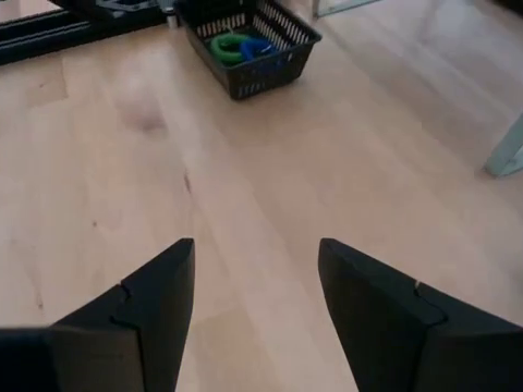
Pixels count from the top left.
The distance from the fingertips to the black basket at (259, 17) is 16 inches.
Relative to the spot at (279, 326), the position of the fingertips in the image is higher.
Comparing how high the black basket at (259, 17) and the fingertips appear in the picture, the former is higher.
